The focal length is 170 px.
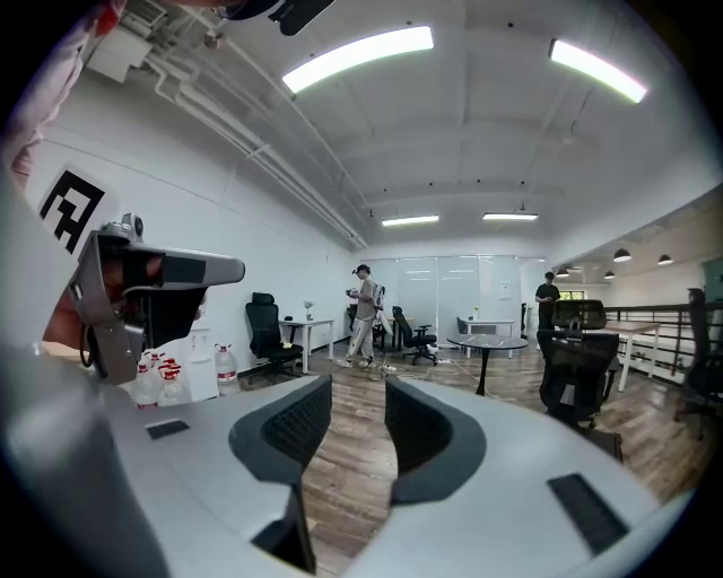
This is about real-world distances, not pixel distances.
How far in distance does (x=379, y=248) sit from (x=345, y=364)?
11.111 ft

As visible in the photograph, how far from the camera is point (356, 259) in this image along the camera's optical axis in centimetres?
510.4

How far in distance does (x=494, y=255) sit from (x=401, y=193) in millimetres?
2900

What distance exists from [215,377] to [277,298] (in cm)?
142.5

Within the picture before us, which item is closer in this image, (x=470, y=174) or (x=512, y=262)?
(x=470, y=174)

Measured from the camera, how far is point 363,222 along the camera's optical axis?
14.859 ft

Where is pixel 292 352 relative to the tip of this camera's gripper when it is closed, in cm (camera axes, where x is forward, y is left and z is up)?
(178.7, 80.1, -65.8)

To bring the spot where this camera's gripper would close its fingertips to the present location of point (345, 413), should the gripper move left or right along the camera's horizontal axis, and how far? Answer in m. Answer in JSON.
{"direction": "left", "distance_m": 0.130}

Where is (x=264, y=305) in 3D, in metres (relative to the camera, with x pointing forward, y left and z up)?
(2.163, 1.303, -0.168)

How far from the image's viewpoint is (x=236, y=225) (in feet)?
6.008

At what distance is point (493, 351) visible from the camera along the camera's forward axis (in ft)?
10.684

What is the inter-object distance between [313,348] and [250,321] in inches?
67.47

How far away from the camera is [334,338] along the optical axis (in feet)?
13.471

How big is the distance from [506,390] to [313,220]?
4311 millimetres

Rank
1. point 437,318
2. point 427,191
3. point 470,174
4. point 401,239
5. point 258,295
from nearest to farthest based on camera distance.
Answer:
point 258,295 → point 470,174 → point 427,191 → point 437,318 → point 401,239

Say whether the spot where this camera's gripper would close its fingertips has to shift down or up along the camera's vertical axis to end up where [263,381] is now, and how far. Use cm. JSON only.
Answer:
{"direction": "down", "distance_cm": 106.9}

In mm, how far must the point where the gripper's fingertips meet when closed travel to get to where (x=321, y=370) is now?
2626

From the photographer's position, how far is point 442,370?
2.447 meters

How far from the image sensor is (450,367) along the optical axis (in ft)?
8.420

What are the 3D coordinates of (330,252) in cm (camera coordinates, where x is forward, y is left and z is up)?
(398.8, 70.6, 97.9)

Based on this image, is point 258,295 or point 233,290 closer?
point 233,290

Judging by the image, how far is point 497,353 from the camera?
120.84 inches

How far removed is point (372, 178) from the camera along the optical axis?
10.958 ft

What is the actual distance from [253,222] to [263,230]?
0.658 feet

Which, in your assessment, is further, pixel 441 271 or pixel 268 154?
pixel 441 271

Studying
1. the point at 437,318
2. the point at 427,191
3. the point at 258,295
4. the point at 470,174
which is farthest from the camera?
the point at 437,318

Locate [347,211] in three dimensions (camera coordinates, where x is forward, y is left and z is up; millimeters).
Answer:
(4212, 329, 2139)
